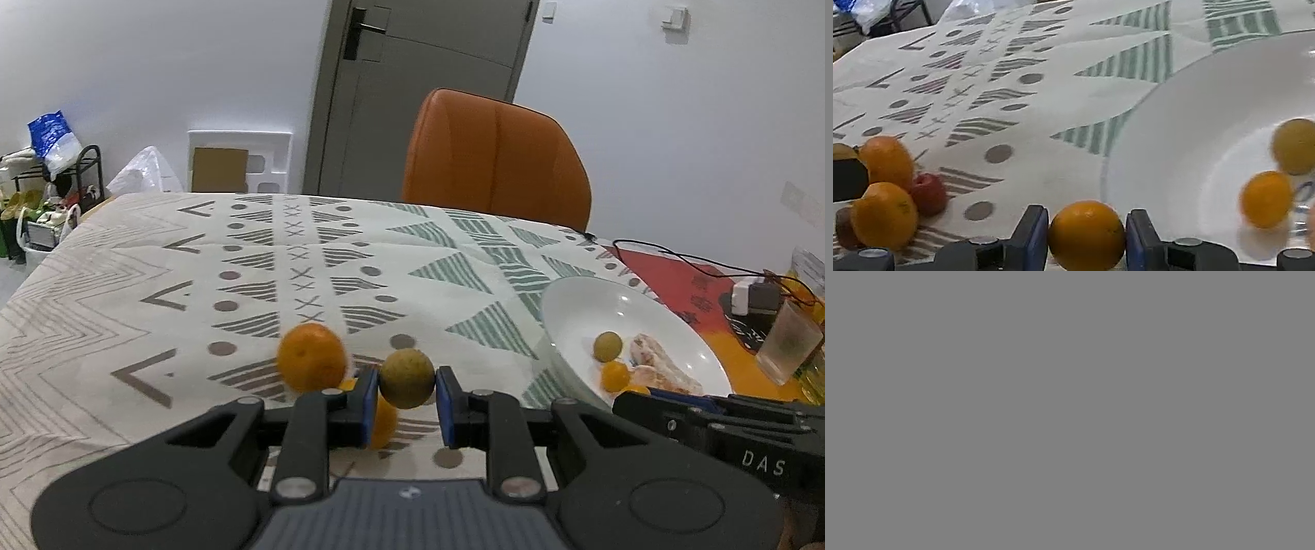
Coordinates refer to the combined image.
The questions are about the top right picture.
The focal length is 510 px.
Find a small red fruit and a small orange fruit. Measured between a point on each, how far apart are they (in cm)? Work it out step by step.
Small red fruit: pixel (930, 192), depth ≈ 28.3 cm
Small orange fruit: pixel (1267, 199), depth ≈ 20.2 cm
Difference across the image ≈ 16.8 cm
Depth difference = 28.3 - 20.2 = 8.1 cm
Total distance = √(difference across the image² + depth difference²) = √(16.8² + 8.1²) = 18.7 cm
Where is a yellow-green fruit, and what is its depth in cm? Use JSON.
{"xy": [1298, 145], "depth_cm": 22.5}
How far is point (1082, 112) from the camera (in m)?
0.335
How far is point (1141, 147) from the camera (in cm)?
23.9
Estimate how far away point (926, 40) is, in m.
0.559
